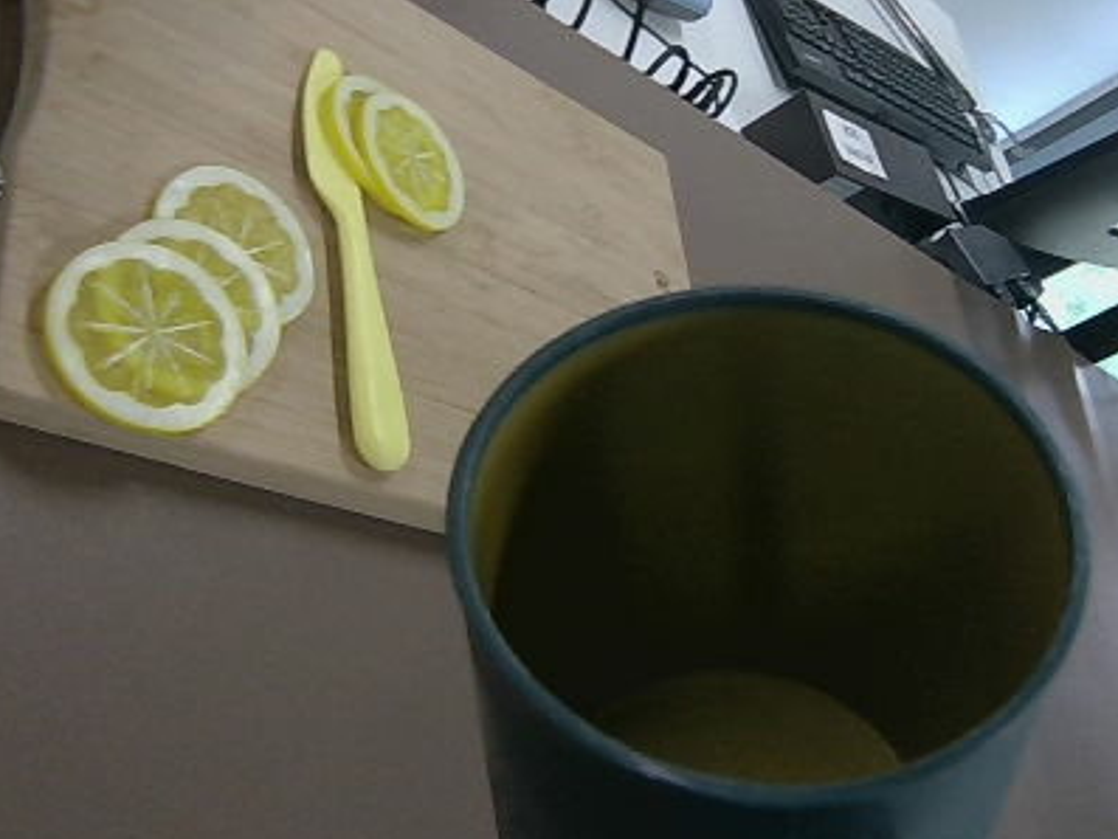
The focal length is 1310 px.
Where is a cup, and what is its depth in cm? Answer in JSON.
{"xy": [770, 541], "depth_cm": 20.3}
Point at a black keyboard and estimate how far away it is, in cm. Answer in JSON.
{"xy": [820, 49], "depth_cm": 126.0}
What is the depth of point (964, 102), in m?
1.60
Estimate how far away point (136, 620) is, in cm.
35.6
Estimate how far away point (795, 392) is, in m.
0.19
